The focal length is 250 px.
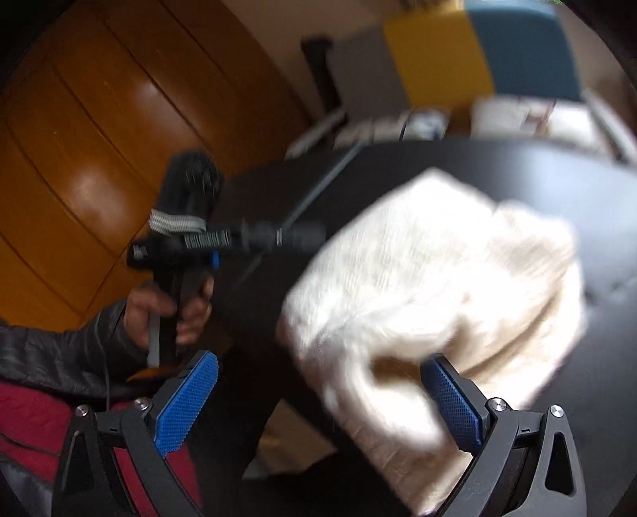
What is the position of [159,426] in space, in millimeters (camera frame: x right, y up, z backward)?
(-51, -48, -56)

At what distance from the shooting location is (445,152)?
1.218 ft

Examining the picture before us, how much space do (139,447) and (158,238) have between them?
131 millimetres

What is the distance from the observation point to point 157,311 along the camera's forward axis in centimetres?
16.8

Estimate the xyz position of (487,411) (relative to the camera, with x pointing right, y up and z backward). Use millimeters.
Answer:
(60, -47, -61)

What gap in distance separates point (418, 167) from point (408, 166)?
0.021 meters

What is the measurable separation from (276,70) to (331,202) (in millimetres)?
1415

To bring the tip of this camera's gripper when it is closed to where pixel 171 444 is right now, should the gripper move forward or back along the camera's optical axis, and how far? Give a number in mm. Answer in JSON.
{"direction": "back", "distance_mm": 69}

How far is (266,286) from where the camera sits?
1.326 feet

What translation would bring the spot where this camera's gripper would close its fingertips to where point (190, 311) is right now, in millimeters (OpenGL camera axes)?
(-110, 8, -61)

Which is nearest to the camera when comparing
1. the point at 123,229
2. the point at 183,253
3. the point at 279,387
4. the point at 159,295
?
the point at 183,253

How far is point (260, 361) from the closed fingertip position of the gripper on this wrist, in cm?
21.4

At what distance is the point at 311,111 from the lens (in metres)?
1.414

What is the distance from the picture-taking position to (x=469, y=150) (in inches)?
13.45

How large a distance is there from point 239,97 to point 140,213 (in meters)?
0.854

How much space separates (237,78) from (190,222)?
144.7 cm

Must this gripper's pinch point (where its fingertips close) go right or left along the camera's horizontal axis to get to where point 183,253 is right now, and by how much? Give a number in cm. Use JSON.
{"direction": "left", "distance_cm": 8.4}

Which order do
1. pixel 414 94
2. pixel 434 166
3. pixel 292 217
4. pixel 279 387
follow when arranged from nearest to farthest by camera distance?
pixel 279 387 → pixel 434 166 → pixel 292 217 → pixel 414 94

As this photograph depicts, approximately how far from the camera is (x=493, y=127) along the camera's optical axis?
479 millimetres

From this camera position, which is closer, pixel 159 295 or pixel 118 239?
pixel 159 295

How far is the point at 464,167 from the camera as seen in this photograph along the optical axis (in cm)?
32.4

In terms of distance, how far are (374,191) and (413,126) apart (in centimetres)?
50.5

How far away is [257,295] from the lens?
1.316 feet

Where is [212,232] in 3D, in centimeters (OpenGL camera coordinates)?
(-6.4, 2.8, -14.0)

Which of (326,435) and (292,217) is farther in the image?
(292,217)

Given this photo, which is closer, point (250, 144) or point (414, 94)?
point (414, 94)

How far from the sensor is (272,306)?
14.36 inches
